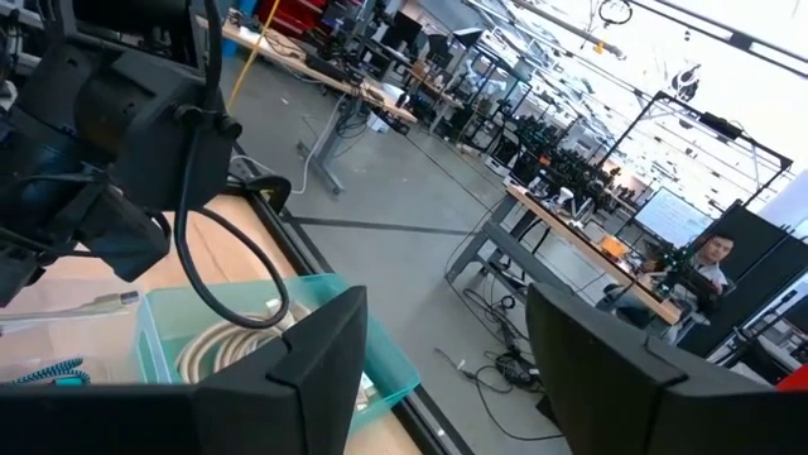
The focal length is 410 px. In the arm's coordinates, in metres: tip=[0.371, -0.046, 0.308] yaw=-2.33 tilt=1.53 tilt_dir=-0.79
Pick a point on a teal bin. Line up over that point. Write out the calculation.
Teal bin: pixel (174, 316)
Where the gripper would land: below the picture
Error right in the picture ≈ -0.126 m
Error up in the picture ≈ 0.251 m
Picture right, in the arm's axes = (cos(yaw), sin(yaw)) = (cos(-2.33), sin(-2.33)) = (-0.688, -0.725)
Picture up, in the arm's axes = (-sin(yaw), cos(yaw)) = (0.725, -0.688)
Move = error right × picture right + error up × picture up = -0.126 × (-0.688, -0.725) + 0.251 × (0.725, -0.688) = (0.269, -0.081) m
New position = tip + move = (0.371, -0.046) + (0.269, -0.081) = (0.640, -0.127) m
Length of the move = √(0.269² + (-0.081)²) = 0.281 m
Lined up already (within 0.02 m)? 0.281 ≥ 0.02, so no
